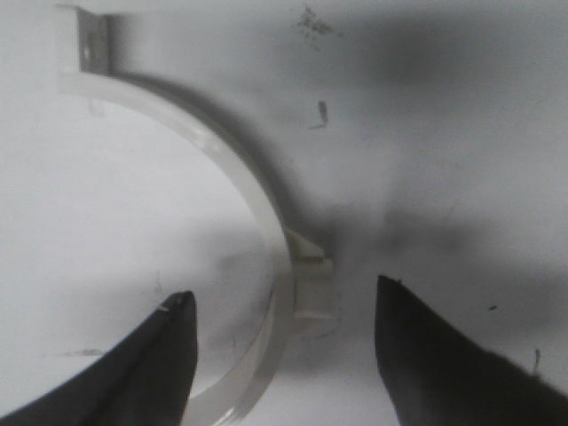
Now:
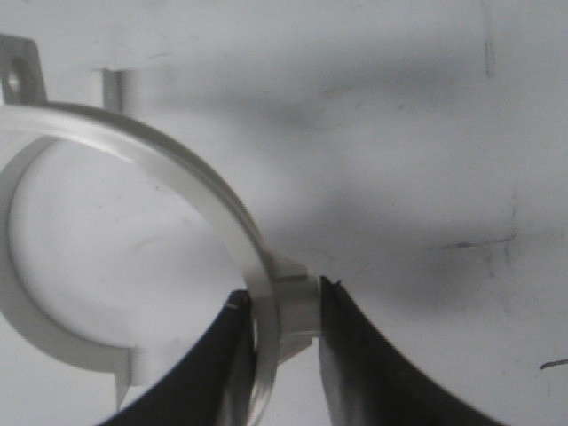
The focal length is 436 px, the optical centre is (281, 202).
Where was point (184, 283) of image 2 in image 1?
out of view
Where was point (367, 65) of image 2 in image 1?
out of view
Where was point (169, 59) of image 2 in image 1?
out of view
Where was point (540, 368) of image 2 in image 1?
out of view
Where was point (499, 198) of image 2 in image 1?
[139, 290]
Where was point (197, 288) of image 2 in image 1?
out of view
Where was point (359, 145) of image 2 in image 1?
out of view
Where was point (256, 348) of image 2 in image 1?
on the gripper
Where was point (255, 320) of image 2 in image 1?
on the gripper
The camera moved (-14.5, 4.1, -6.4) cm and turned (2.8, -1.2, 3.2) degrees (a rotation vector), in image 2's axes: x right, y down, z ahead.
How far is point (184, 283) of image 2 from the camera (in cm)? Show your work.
Same point in image 1: out of view, so can't triangulate
Depth by eye ≈ 21.2 cm
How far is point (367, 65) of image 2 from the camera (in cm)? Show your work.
Same point in image 1: out of view, so can't triangulate
Depth by eye ≈ 19.7 cm
